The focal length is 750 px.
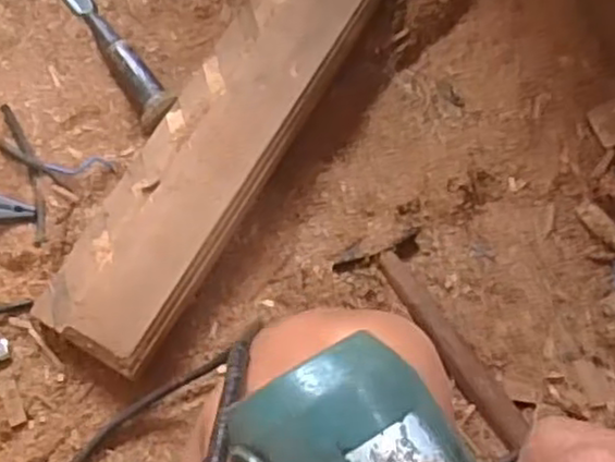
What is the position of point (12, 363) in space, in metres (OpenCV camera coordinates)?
(-0.270, 0.122, 0.664)

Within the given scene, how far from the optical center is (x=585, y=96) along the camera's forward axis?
0.801m

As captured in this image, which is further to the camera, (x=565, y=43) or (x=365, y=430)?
(x=565, y=43)

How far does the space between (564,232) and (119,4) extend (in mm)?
522

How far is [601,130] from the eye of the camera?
781mm

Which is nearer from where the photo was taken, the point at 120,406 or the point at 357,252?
the point at 120,406

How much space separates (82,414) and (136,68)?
34.7cm

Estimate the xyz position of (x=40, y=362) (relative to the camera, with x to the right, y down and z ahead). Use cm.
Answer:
(-24.5, 12.1, 66.9)

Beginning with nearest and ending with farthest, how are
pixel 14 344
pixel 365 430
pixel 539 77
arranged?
pixel 365 430 → pixel 14 344 → pixel 539 77

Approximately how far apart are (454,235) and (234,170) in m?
0.233

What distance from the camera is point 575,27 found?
0.811 m

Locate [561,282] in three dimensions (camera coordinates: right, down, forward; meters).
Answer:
(0.241, 0.050, 0.762)

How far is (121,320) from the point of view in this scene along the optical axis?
0.653 meters

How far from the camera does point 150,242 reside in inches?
26.98

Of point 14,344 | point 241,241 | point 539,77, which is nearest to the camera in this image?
point 14,344

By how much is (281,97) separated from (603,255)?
1.131 feet

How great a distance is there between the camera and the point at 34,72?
0.772m

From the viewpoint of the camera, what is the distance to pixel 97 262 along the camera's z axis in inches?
26.54

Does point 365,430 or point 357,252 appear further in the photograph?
point 357,252

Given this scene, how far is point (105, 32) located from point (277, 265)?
30.9cm

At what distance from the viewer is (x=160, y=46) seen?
0.812 metres

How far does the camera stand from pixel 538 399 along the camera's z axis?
0.721 m

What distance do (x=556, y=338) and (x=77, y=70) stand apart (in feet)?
1.799
